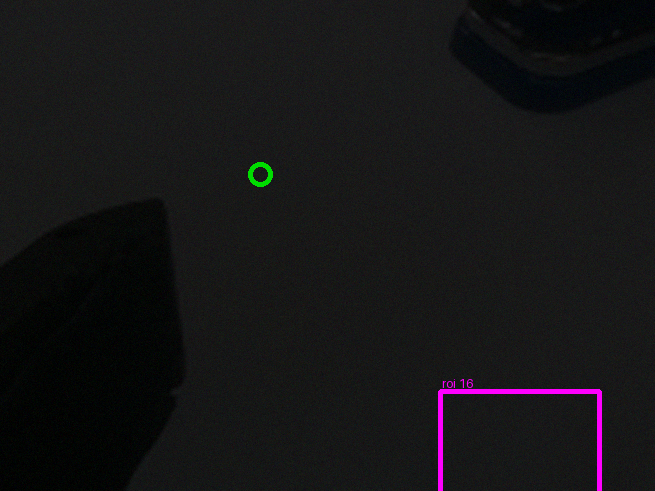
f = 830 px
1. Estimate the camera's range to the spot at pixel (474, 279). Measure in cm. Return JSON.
{"value_cm": 20.0}
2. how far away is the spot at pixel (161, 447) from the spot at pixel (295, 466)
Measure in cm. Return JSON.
{"value_cm": 2.8}
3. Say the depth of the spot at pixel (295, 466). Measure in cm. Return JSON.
{"value_cm": 17.0}
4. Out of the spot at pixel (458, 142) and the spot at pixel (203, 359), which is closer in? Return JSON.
{"value": "spot at pixel (203, 359)"}
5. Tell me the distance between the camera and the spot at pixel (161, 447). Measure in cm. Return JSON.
{"value_cm": 17.8}
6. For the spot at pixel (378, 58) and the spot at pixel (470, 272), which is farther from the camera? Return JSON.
{"value": "spot at pixel (378, 58)"}
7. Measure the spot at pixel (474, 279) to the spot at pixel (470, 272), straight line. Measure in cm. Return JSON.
{"value_cm": 0.3}
